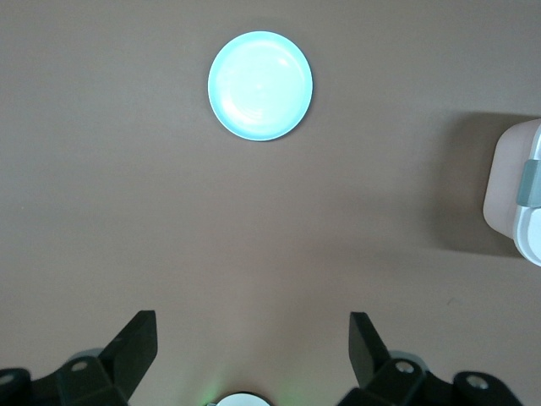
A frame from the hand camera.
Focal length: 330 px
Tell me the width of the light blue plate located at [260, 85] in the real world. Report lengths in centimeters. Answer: 18.8 cm
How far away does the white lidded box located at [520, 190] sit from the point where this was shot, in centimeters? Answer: 45.7 cm
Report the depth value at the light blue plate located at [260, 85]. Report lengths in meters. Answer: 0.585 m
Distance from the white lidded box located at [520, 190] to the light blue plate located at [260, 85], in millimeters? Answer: 437 mm
